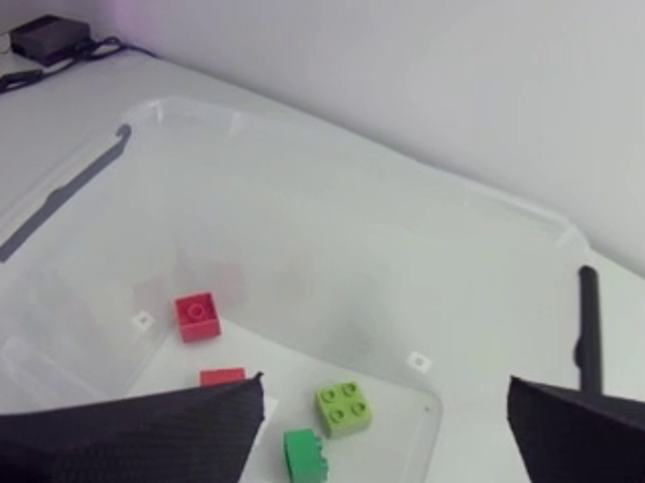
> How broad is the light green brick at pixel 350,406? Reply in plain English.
From the image, the width of the light green brick at pixel 350,406 is estimated at 34 mm.
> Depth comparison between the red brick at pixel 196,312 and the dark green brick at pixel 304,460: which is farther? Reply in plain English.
Depth comparison of the red brick at pixel 196,312 and the dark green brick at pixel 304,460: the farther is the red brick.
